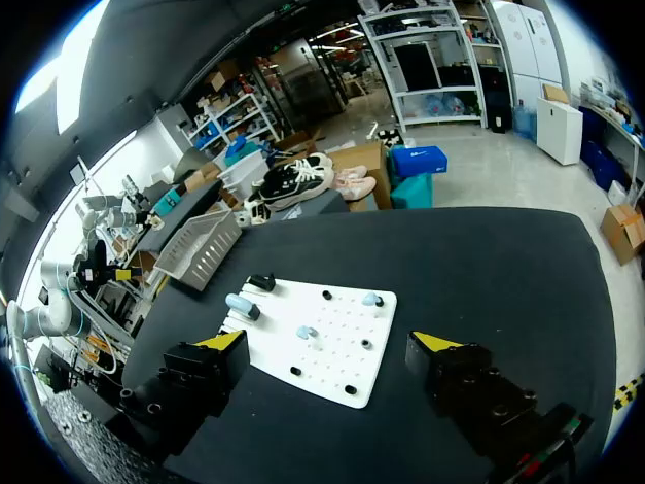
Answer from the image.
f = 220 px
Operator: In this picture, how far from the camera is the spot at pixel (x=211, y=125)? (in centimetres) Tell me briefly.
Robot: The distance between the lens and the spot at pixel (x=211, y=125) is 349.4 cm.
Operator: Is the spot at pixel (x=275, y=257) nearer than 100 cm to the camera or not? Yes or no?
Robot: Yes
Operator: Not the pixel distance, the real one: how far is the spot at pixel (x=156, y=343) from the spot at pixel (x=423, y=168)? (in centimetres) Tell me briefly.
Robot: From the spot at pixel (x=156, y=343) to the spot at pixel (x=423, y=168) it is 149.5 cm.
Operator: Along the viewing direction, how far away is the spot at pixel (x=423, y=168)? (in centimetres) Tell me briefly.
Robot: The camera sees the spot at pixel (x=423, y=168) at a depth of 116.2 cm.
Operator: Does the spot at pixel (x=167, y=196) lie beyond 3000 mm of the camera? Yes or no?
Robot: No
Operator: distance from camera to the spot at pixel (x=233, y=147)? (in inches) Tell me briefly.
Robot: The camera is separated from the spot at pixel (x=233, y=147) by 93.9 in.
